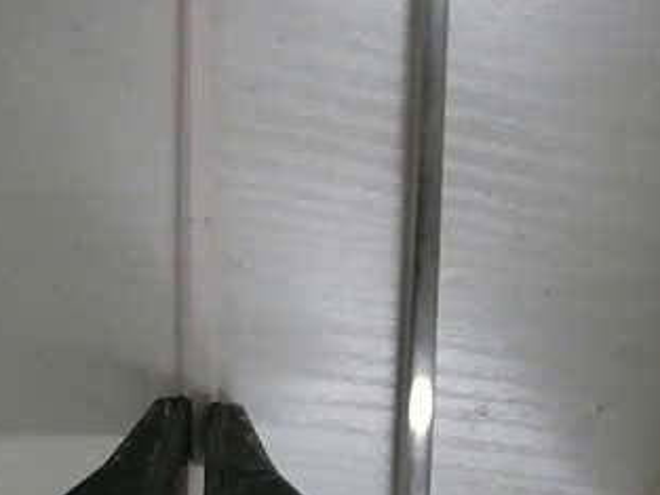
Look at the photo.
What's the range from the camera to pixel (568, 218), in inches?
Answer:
5.8 inches
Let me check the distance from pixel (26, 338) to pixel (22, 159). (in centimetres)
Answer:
3.1 centimetres
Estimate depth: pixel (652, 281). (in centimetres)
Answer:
15.4 centimetres
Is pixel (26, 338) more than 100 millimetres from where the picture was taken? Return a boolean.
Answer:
true
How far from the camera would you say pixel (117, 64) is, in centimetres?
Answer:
12.6 centimetres
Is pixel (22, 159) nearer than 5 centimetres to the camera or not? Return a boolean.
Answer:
false
